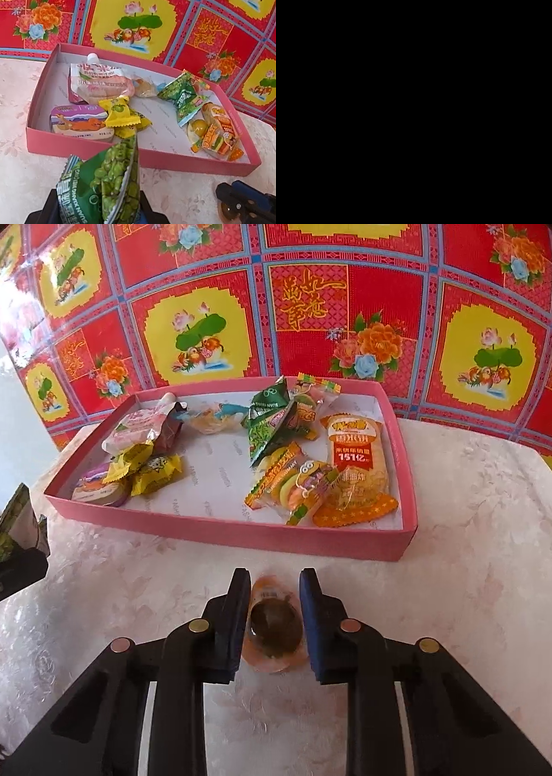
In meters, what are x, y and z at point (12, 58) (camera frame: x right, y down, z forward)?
(-0.183, -0.089, 0.256)

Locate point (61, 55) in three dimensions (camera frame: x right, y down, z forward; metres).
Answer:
(-0.104, -0.084, 0.267)

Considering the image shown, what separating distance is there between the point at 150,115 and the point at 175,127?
0.04m

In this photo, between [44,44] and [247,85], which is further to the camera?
[247,85]

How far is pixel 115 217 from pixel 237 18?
32.0 cm

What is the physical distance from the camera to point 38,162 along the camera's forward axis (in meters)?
0.15

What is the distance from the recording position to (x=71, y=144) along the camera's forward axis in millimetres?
155

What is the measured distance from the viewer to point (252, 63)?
326mm

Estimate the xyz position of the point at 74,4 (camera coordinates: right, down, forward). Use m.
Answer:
(-0.073, -0.143, 0.228)

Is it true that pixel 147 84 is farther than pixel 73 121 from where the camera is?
Yes

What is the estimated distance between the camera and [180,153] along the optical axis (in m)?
0.23

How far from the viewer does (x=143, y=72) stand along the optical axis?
1.028 feet

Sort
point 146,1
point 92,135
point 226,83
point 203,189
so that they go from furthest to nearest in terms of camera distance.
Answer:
point 226,83 → point 146,1 → point 203,189 → point 92,135

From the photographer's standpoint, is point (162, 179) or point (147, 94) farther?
point (147, 94)

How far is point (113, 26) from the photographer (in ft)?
0.86

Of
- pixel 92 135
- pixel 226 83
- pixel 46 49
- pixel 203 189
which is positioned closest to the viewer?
pixel 92 135

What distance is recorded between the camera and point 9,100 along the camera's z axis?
19.1cm

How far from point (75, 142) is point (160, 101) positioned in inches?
6.35

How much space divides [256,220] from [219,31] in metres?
0.26

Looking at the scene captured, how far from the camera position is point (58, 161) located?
0.16 m

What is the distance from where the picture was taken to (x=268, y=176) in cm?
27.2

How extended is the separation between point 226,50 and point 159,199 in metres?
0.26
